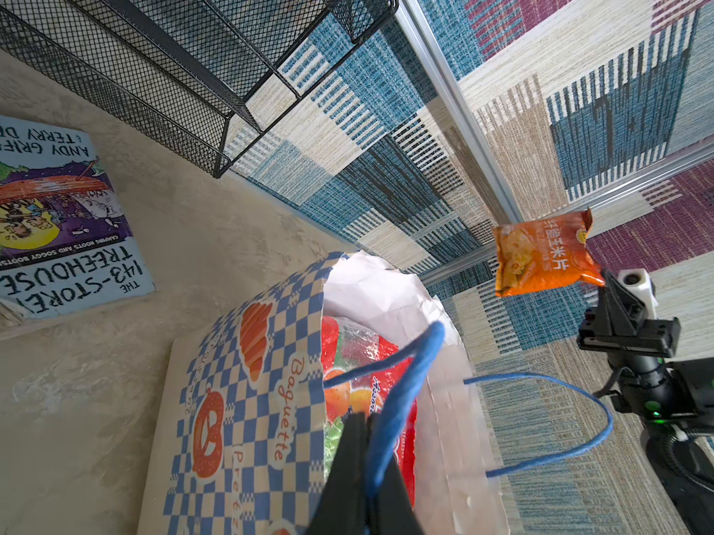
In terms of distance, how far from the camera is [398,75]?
480 millimetres

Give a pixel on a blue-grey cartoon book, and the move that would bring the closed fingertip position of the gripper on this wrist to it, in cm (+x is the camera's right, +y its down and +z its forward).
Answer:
[41, 217], offset (-30.3, -9.3, 19.6)

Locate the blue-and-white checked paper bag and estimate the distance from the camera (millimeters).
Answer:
(230, 417), 219 millimeters

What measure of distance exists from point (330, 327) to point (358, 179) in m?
0.433

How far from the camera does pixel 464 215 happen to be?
82.5cm

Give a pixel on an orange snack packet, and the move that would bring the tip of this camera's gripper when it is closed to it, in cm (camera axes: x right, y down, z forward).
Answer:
(542, 252), offset (26.7, -6.9, 33.0)

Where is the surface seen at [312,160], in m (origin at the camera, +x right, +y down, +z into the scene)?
(-0.089, -0.203, 0.599)

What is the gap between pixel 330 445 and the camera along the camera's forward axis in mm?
241

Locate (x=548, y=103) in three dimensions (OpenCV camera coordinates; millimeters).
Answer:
(362, -291, 547)

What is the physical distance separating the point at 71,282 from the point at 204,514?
0.235 meters

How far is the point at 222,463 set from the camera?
0.693 ft

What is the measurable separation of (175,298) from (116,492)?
189 millimetres

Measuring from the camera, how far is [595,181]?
0.753 meters

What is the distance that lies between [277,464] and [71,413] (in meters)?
0.244

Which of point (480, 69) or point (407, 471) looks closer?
point (407, 471)

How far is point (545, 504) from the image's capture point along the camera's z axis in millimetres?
711

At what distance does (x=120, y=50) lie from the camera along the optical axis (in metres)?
0.375

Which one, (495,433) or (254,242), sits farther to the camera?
(495,433)

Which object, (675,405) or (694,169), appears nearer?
(675,405)

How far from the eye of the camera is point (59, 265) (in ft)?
0.946
